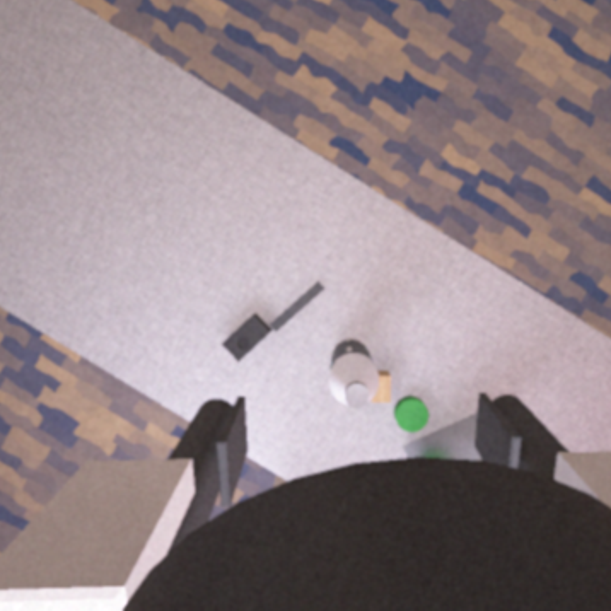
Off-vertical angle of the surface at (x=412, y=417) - 90°
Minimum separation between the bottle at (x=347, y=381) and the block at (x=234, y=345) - 11.1 centimetres
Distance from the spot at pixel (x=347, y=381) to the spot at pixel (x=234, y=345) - 24.7 centimetres
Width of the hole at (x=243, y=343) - 2.1 centimetres
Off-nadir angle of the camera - 7°
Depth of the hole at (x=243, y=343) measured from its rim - 0.7 centimetres
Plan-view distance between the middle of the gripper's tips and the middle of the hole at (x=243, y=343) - 18.0 centimetres
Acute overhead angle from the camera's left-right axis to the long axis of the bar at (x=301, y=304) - 42°
